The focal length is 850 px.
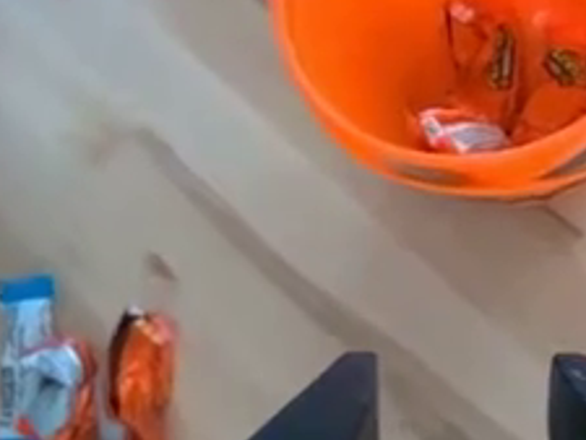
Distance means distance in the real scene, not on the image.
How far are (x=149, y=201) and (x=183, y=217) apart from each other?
2.3 centimetres

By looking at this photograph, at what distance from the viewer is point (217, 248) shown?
0.432 m

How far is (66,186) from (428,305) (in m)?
0.215

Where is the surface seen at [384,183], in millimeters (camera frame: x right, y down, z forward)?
(45, -17, 406)

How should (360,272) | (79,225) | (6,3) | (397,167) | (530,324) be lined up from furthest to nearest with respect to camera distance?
(6,3) → (79,225) → (360,272) → (530,324) → (397,167)

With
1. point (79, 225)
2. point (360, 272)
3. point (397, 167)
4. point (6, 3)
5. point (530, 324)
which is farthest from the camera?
point (6, 3)

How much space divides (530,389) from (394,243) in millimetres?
92

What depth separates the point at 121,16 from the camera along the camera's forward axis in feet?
1.622

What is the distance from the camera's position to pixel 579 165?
284mm

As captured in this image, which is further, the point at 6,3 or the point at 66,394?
the point at 6,3

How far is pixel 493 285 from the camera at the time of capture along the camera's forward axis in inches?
14.62

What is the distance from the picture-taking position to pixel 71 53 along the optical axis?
501 mm

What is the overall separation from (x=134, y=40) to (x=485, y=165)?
10.66 inches

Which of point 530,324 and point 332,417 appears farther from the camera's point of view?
point 530,324

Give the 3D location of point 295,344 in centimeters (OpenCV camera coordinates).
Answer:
(0.2, 5.9, 40.2)

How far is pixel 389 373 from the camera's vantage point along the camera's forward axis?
1.248ft

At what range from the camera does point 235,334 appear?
1.364 ft

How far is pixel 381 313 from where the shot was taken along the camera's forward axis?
15.31 inches

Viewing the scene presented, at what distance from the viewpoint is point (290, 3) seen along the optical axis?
31.5 centimetres

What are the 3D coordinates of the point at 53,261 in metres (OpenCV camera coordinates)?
(-0.125, 0.023, 0.469)

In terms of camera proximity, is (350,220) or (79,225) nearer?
(350,220)

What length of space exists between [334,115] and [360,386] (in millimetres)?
206

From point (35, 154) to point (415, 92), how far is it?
0.222 meters
